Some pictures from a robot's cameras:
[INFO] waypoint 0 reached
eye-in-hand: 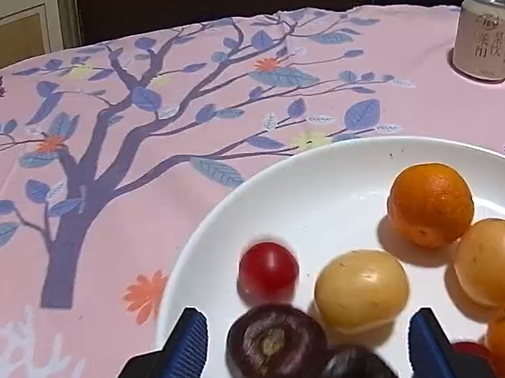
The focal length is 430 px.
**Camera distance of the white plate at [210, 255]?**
0.199 m

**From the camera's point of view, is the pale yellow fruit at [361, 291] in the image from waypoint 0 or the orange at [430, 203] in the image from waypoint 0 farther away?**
the orange

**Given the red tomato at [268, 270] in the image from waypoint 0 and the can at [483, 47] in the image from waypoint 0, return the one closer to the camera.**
the red tomato

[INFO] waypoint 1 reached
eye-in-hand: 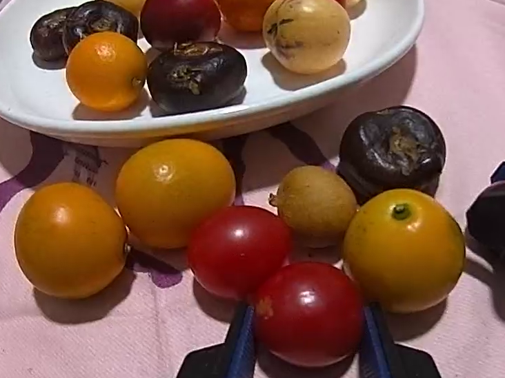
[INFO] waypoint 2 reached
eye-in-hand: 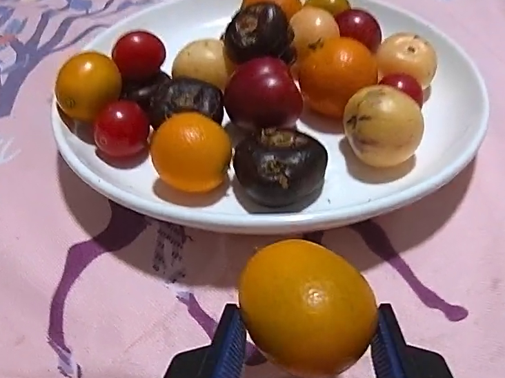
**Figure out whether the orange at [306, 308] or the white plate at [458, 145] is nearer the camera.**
the orange

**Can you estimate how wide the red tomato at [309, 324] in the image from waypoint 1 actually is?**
0.029 m

